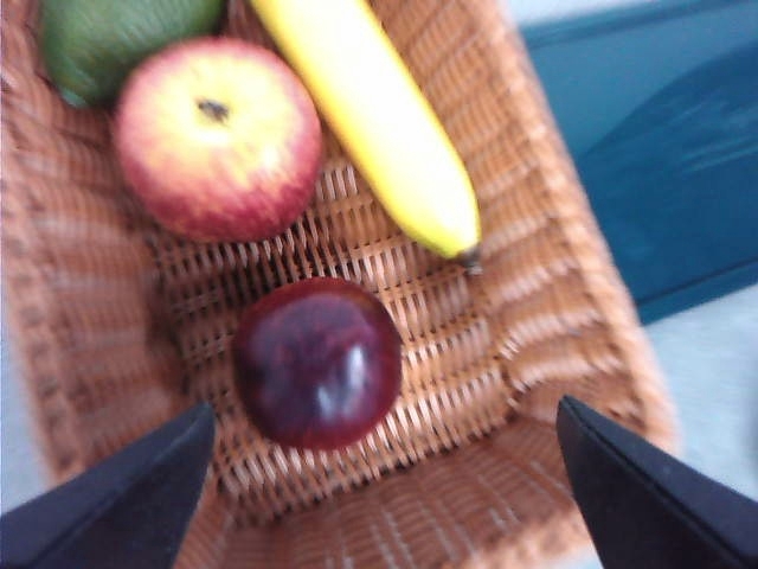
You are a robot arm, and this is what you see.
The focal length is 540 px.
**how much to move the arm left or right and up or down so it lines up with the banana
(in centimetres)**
Left: 0.7 cm / up: 5.6 cm.

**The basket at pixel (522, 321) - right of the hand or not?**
Yes.

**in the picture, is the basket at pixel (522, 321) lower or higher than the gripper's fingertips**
Higher.

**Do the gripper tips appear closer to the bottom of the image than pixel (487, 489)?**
No.

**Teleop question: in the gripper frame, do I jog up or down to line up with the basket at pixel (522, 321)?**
Down.

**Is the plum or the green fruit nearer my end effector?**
The plum.

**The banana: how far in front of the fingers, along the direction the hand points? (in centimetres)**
11.0 cm.

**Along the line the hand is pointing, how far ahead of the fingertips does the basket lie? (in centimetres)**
9.9 cm.

